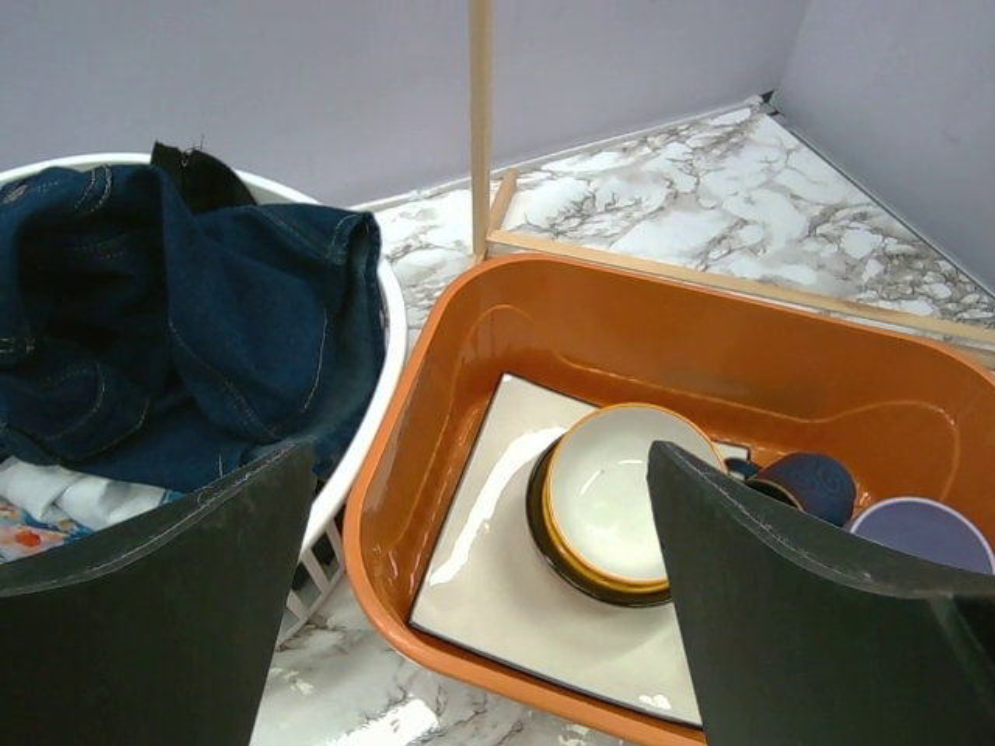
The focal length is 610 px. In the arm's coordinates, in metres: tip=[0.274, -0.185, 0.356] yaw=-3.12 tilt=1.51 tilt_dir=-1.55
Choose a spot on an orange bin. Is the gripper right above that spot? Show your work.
Orange bin: pixel (621, 294)
Where the gripper would land: (474, 696)
Gap right in the image ~ 0.098 m
Gap up in the image ~ 0.236 m
Image right, in the arm's axes = (cos(yaw), sin(yaw)) = (cos(-3.12), sin(-3.12)) = (-1.000, -0.022)
Image up, in the arm's axes = (-sin(yaw), cos(yaw)) = (0.022, -1.000)
Move = gap right * image right + gap up * image up = 0.098 * (-1.000, -0.022) + 0.236 * (0.022, -1.000) = (-0.093, -0.238) m
Goal = tip + move = (0.274, -0.185) + (-0.093, -0.238) = (0.181, -0.423) m
Length of the move = sqrt((-0.093)**2 + (-0.238)**2) = 0.256 m
Lined up (within 0.02 m)? 0.256 >= 0.02, so no
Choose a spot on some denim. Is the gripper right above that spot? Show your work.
Denim: pixel (171, 327)
Where the gripper would land: (474, 696)
Gap right in the image ~ -0.184 m
Gap up in the image ~ 0.164 m
Image right, in the arm's axes = (cos(yaw), sin(yaw)) = (cos(-3.12), sin(-3.12)) = (-1.000, -0.022)
Image up, in the arm's axes = (-sin(yaw), cos(yaw)) = (0.022, -1.000)
Move = gap right * image right + gap up * image up = -0.184 * (-1.000, -0.022) + 0.164 * (0.022, -1.000) = (0.188, -0.160) m
Goal = tip + move = (0.274, -0.185) + (0.188, -0.160) = (0.462, -0.345) m
Length of the move = sqrt(0.188**2 + (-0.160)**2) = 0.247 m
Lined up (within 0.02 m)? 0.247 >= 0.02, so no
